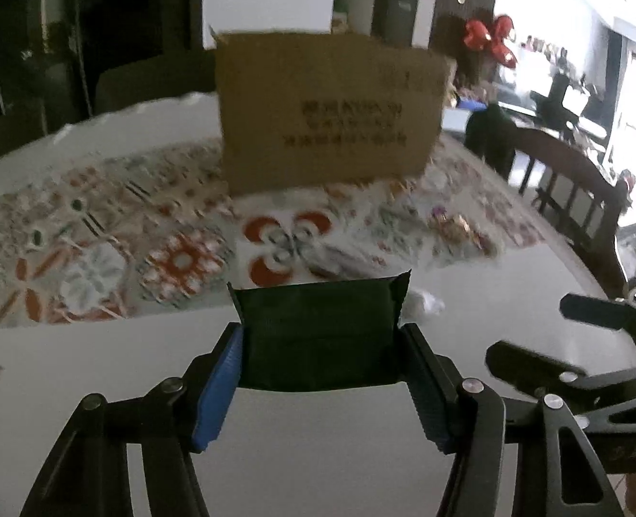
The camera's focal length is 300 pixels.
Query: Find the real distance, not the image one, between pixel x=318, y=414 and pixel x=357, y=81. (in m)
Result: 0.256
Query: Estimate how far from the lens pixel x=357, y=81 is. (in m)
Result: 0.225
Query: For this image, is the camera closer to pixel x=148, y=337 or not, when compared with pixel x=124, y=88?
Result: yes
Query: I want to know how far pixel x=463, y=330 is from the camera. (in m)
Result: 0.192
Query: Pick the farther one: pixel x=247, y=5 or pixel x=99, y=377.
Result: pixel x=247, y=5
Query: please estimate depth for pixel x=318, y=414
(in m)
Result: 0.149
